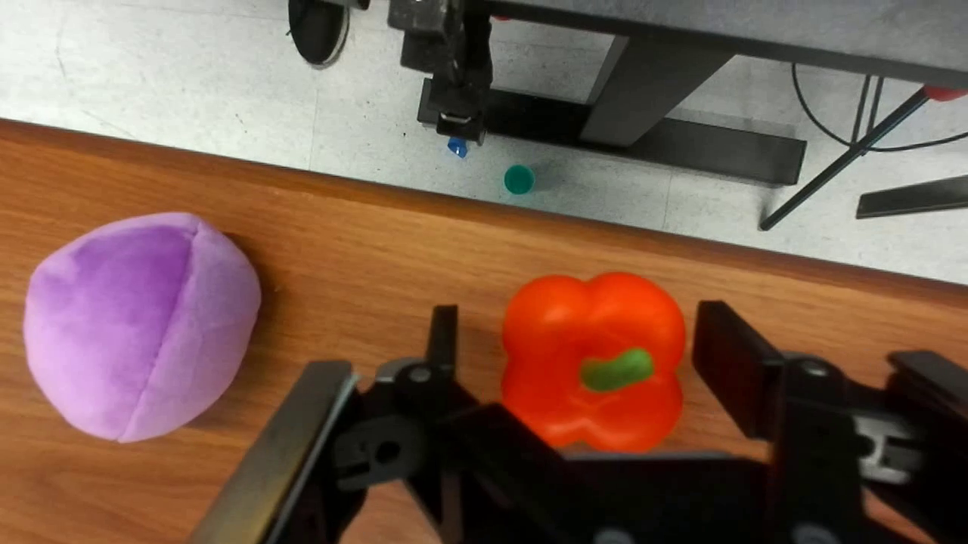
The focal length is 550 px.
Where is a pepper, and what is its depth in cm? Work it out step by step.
Location: (594, 332)
Edges: (507, 358), (679, 363)
Span in the image = sqrt((679 - 507)^2 + (363 - 358)^2) = 172 px
Physical span: about 4.8 cm
Depth = focal length * physical span / span in the image = 550 * 4.8 / 172 = 15.3 cm
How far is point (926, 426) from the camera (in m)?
0.11
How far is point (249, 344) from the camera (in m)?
0.20
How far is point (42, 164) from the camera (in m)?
0.20
